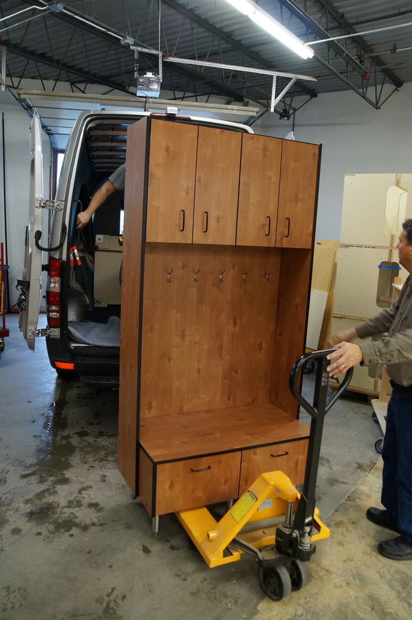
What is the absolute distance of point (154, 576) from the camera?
2154 millimetres

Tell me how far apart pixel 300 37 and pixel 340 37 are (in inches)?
39.7

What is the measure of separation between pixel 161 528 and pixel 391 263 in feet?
11.2

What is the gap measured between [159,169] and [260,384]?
169 cm

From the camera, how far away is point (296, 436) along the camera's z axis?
2.76m

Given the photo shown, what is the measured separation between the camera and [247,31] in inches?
242

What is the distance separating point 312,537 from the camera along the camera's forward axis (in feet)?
7.49

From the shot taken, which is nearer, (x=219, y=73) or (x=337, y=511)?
(x=337, y=511)

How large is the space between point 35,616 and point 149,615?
1.54 ft

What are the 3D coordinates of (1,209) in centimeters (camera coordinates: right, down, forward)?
(-373, -183, 830)

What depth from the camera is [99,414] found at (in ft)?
13.2

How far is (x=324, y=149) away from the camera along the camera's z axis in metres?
8.89

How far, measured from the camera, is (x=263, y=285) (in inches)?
124

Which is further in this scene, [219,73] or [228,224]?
[219,73]

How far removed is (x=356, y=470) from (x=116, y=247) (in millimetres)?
3162

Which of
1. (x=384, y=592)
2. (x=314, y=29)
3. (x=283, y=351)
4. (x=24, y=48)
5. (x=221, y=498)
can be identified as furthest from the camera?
(x=24, y=48)

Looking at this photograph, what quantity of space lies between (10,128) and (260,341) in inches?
283

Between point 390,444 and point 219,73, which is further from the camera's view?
point 219,73

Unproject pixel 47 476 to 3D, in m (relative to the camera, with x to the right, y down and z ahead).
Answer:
(-1.04, 1.09, 2.97)

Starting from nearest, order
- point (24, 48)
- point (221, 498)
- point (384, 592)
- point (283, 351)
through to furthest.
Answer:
1. point (384, 592)
2. point (221, 498)
3. point (283, 351)
4. point (24, 48)

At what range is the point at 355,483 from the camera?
314 centimetres

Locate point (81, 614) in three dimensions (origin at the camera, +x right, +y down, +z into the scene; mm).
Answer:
(-522, 1277, 1913)

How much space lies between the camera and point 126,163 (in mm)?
2625
